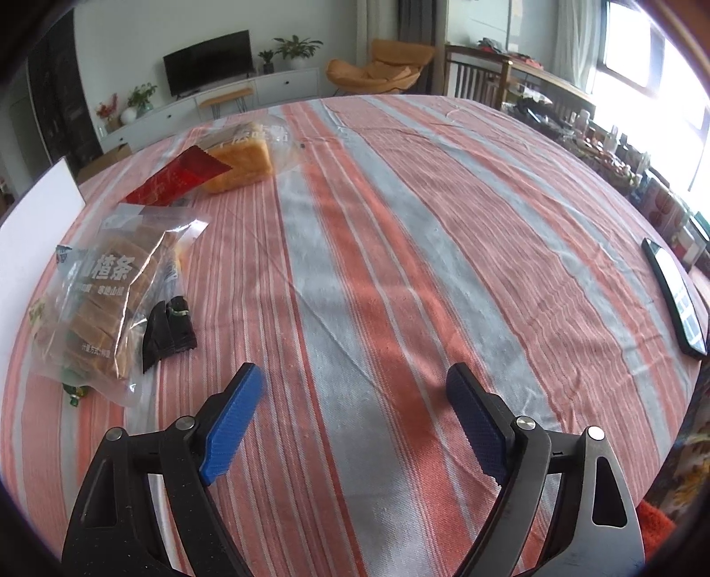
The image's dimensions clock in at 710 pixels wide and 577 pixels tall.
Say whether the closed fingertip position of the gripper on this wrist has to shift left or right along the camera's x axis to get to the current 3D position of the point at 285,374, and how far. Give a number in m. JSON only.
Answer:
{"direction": "left", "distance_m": 0.032}

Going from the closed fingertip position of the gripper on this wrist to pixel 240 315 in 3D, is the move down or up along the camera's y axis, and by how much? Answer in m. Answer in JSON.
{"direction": "up", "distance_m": 0.024}

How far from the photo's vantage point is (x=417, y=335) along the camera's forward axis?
0.133 metres

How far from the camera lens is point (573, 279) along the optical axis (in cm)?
15.5

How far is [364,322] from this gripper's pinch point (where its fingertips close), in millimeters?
25

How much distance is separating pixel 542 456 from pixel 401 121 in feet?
1.389

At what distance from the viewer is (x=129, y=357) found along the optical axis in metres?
0.105

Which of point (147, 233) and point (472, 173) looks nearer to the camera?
point (147, 233)

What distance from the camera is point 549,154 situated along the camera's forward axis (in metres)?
0.321

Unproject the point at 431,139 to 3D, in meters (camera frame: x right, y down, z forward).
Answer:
(0.101, -0.196, 0.300)

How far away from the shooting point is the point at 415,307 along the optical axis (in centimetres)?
14.4

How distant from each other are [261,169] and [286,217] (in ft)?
0.234

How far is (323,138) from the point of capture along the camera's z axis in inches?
11.82

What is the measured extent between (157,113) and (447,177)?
2.959m

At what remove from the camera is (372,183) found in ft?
0.737

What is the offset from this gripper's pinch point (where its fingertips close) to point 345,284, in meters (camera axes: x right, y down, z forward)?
(-0.005, -0.042, 0.025)

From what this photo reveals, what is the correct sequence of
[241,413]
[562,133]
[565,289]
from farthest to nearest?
[562,133] > [565,289] > [241,413]

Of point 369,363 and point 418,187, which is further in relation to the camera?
point 418,187

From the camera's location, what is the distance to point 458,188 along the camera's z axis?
222mm

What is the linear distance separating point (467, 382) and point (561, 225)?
20.6 centimetres

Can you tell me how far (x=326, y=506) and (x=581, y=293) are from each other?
0.676 feet

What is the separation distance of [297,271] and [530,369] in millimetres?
143

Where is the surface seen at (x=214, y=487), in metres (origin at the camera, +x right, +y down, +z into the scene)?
(-0.060, 0.085, 0.086)

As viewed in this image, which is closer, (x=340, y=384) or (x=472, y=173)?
(x=340, y=384)

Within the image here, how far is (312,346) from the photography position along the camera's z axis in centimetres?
13.1

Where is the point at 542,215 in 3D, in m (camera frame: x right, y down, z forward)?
(0.177, -0.072, 0.202)

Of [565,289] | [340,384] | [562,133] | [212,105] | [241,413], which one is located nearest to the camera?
[241,413]
